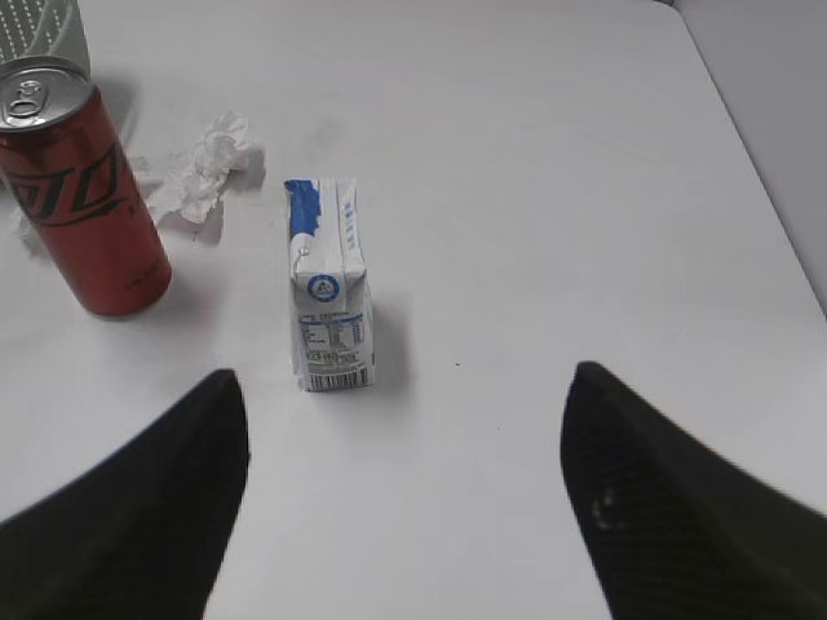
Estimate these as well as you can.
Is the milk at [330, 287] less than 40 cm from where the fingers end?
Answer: yes
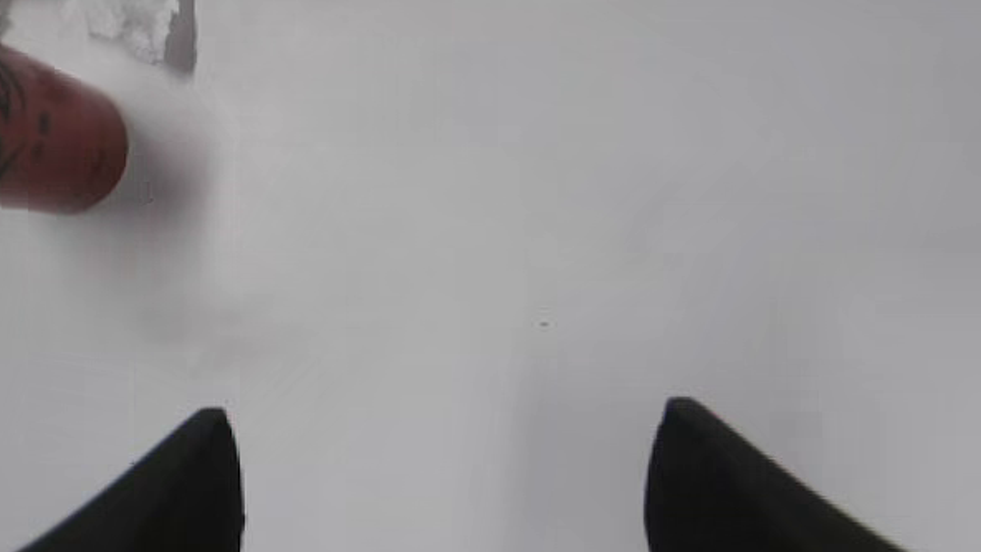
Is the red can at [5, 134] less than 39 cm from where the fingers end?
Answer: yes
